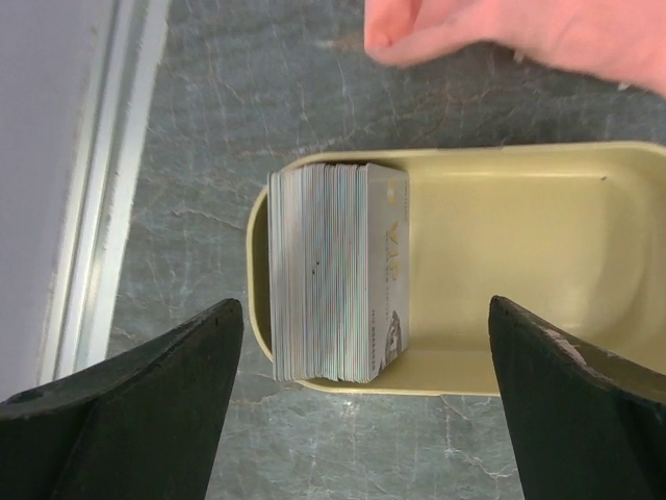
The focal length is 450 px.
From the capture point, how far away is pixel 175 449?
9.9cm

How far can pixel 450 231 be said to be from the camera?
0.215 metres

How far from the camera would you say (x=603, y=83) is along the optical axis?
7.74 inches

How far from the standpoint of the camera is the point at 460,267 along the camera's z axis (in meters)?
0.216

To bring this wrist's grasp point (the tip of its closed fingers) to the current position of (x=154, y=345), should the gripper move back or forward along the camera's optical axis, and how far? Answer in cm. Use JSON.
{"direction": "back", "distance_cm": 4.3}

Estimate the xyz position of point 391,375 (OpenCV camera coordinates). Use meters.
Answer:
(0.026, 0.056, 0.198)

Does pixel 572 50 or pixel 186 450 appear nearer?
pixel 186 450

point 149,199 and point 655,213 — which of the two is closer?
point 655,213

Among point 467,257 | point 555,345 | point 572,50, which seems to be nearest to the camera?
point 555,345

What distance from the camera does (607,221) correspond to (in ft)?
0.647

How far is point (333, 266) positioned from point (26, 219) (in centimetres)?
22.6

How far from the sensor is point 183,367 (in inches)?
4.07

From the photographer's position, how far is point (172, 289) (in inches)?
10.16

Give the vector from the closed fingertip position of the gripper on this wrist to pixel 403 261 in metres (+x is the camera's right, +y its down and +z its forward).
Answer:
(0.023, -0.013, 0.062)

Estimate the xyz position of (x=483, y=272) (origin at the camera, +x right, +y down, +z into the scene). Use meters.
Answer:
(0.073, 0.011, 0.213)

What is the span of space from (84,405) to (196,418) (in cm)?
4.4

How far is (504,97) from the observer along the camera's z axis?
20.8 cm

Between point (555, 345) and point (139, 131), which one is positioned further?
point (139, 131)

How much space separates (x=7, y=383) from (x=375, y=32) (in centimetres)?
31.9

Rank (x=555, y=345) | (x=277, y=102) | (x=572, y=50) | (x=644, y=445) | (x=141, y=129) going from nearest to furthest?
(x=644, y=445)
(x=555, y=345)
(x=572, y=50)
(x=277, y=102)
(x=141, y=129)

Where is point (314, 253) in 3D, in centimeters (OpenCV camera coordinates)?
(-0.7, 0.1, 17.7)

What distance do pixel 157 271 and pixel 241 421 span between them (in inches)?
3.78

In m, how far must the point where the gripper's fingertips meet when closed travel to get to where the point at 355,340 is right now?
0.032

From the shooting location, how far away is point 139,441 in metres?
0.084

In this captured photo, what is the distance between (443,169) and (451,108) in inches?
1.22

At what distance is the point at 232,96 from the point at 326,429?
0.184 m

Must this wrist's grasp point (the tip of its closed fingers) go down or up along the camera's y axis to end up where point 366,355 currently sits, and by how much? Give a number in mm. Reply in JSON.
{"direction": "down", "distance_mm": 22}
